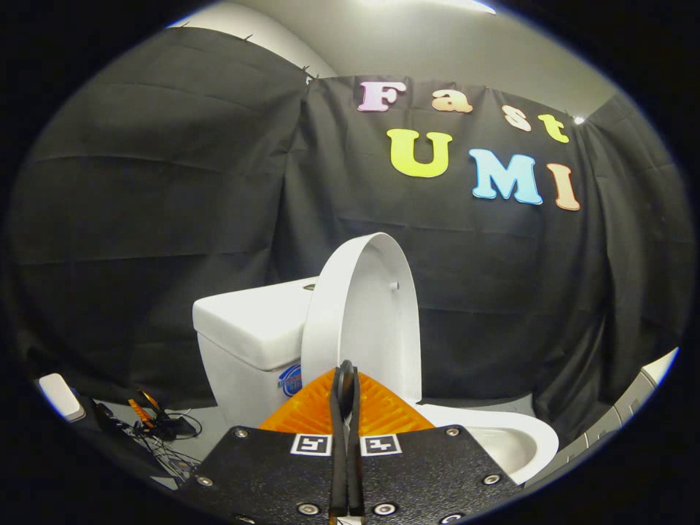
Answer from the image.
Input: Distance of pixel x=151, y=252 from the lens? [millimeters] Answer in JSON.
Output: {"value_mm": 581}
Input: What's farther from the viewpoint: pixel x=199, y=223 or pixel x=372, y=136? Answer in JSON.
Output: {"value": "pixel x=372, y=136"}
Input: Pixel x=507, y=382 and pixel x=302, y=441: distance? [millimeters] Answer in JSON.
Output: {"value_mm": 1287}
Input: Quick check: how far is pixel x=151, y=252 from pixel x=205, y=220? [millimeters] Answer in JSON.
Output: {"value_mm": 251}
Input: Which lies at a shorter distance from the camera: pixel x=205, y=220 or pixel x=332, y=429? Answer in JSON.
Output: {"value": "pixel x=332, y=429"}
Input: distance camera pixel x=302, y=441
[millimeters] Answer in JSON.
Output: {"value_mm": 60}
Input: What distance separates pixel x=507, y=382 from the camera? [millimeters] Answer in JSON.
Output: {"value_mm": 858}
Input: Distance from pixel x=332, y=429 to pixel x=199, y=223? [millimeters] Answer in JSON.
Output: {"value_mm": 884}
